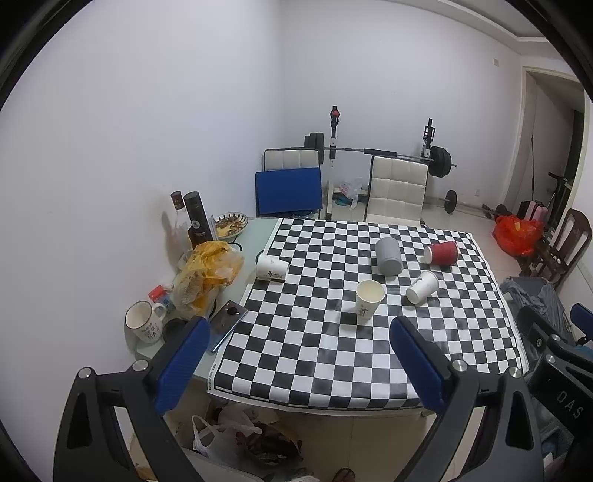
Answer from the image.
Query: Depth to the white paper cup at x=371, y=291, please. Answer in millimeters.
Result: 576mm
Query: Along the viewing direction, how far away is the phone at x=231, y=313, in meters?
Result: 0.624m
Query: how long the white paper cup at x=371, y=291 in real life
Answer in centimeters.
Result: 10.5cm
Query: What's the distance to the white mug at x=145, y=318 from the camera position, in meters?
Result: 0.532m
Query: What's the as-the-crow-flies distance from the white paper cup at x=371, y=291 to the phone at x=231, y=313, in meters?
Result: 0.398m
